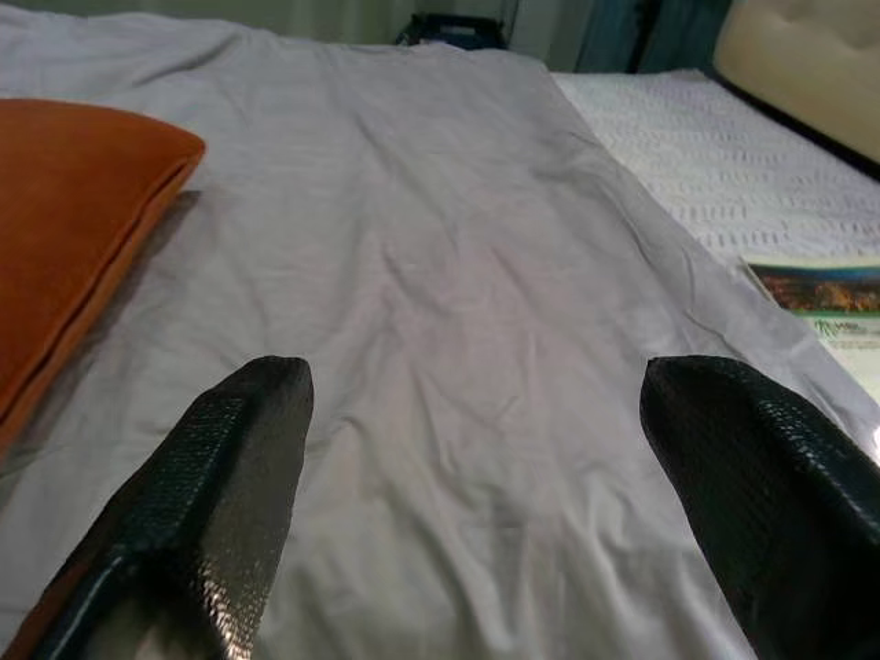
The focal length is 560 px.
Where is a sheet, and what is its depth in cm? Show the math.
Location: (455, 277)
Endpoints: (99, 332), (811, 332)
Apparent size = 811 − 99 = 712 px
Real size ≈ 63.4 cm
Depth = focal length × real size ÷ apparent size = 560 × 63.4 ÷ 712 = 49.9 cm
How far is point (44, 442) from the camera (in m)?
0.359
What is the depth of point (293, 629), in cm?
31.5
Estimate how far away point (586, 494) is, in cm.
37.4
